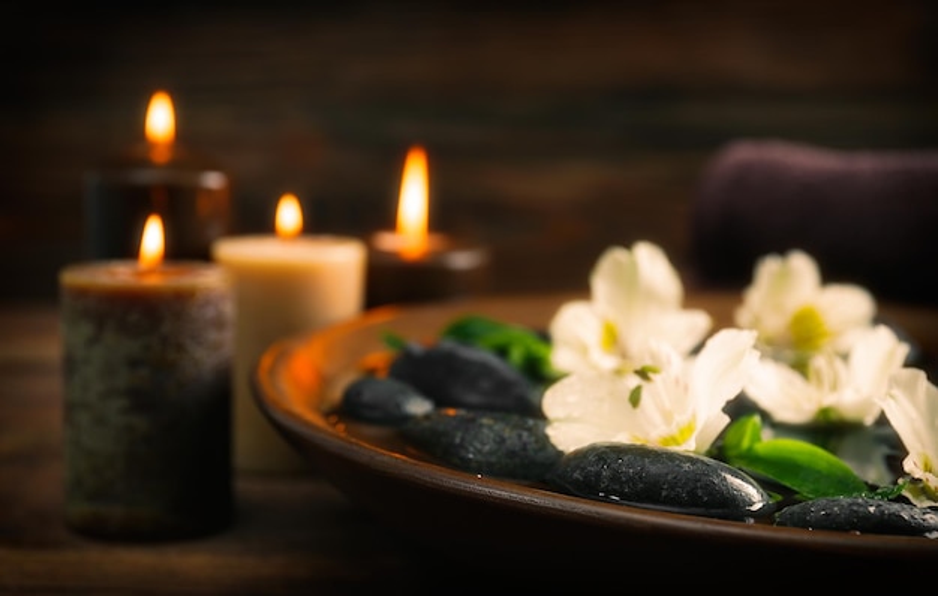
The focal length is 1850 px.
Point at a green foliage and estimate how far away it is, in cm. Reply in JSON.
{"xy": [790, 461], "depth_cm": 55.8}
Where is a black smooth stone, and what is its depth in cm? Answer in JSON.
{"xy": [661, 479], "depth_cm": 53.2}
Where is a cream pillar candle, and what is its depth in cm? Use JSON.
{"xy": [280, 312], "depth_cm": 79.3}
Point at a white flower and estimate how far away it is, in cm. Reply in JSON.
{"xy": [654, 397], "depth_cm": 57.2}
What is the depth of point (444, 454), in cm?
58.9
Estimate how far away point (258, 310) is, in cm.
79.2
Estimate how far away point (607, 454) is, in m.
0.546
